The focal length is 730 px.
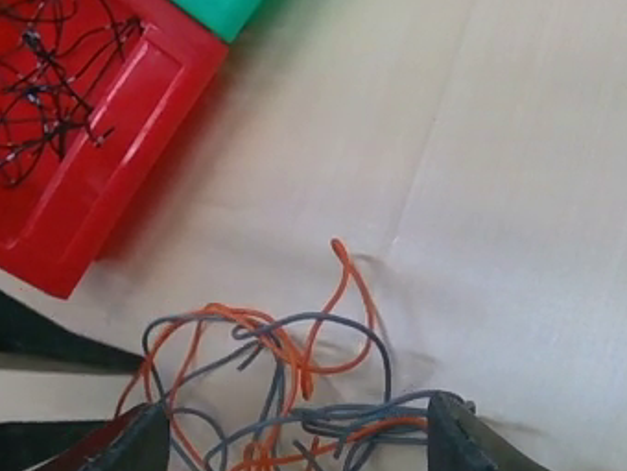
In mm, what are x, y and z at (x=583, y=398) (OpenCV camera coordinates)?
(76, 46, 200)

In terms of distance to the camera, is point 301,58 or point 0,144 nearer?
point 301,58

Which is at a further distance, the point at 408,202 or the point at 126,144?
the point at 126,144

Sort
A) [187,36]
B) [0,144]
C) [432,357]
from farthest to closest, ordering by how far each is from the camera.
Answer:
1. [0,144]
2. [187,36]
3. [432,357]

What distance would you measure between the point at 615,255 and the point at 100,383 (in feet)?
0.687

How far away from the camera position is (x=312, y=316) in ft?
0.838

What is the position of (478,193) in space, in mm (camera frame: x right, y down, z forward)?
(53, -13, 236)

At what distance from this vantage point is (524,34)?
9.62 inches

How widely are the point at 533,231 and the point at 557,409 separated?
5.4 cm

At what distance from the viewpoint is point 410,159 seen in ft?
0.833

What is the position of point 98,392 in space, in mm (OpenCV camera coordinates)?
(-91, 66, 304)

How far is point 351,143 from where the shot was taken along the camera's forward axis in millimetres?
269

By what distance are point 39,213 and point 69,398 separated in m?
0.084

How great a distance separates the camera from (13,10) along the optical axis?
1.271 ft

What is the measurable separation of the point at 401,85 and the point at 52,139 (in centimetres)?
17.5

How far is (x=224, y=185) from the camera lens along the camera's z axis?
298mm

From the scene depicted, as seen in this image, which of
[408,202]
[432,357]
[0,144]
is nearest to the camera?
[432,357]

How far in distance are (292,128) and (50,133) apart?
127mm

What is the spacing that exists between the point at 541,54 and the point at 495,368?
101 millimetres

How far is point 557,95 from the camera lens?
0.231 metres

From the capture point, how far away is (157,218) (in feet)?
1.029

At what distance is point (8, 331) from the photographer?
0.668 ft

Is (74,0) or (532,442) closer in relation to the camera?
(532,442)
